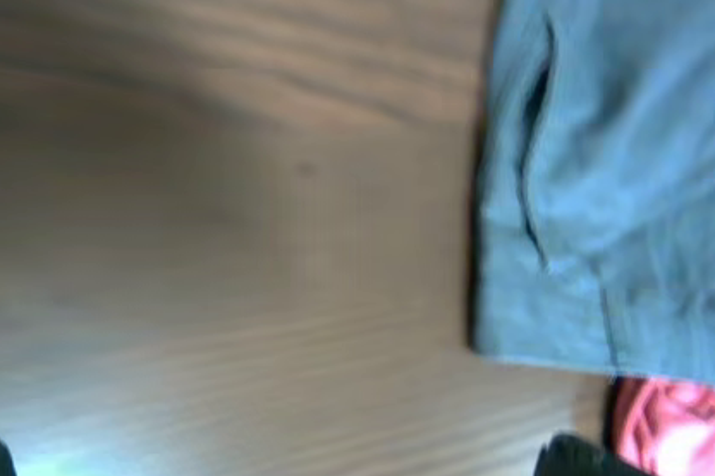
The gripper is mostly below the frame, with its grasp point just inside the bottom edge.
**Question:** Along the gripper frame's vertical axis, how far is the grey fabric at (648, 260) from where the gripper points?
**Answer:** Down by 0.070 meters.

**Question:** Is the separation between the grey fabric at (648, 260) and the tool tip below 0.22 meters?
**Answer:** No.

